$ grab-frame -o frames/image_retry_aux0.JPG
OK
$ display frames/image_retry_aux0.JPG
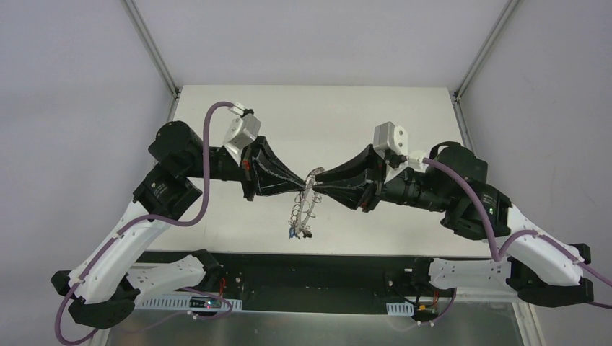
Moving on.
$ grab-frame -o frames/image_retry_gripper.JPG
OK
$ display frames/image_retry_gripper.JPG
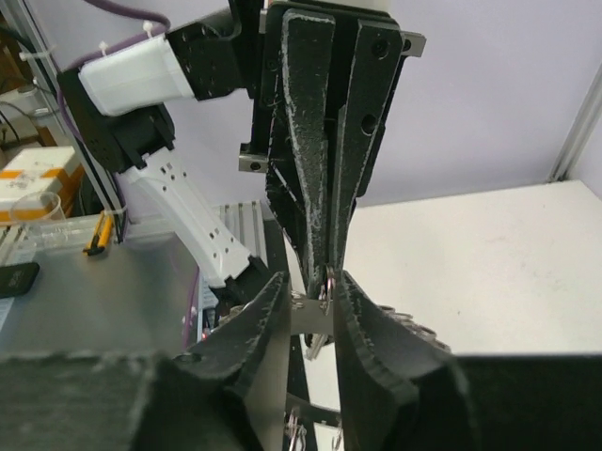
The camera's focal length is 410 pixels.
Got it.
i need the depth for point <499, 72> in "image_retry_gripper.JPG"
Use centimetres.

75.0

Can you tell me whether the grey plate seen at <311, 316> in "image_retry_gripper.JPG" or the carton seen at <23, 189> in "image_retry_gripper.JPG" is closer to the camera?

grey plate

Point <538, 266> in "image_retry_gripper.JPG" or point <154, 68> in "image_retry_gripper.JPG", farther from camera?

point <538, 266> in "image_retry_gripper.JPG"

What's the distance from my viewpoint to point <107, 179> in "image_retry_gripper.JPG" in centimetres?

79.7

